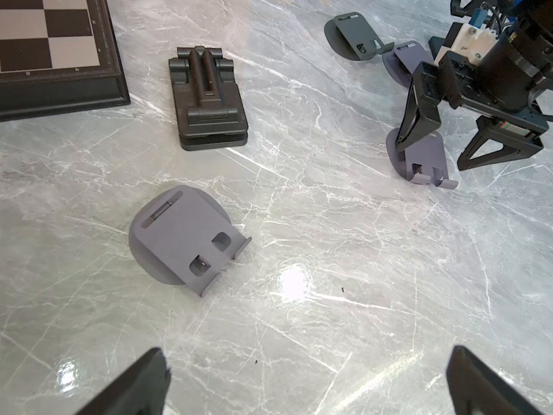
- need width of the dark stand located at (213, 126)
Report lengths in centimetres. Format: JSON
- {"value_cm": 6.6}
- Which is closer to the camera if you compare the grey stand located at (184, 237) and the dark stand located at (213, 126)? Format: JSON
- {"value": "grey stand"}
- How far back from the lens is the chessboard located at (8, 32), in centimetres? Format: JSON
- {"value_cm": 25.6}
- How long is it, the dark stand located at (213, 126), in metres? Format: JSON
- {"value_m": 0.112}
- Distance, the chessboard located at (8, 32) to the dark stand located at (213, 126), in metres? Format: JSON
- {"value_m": 0.186}
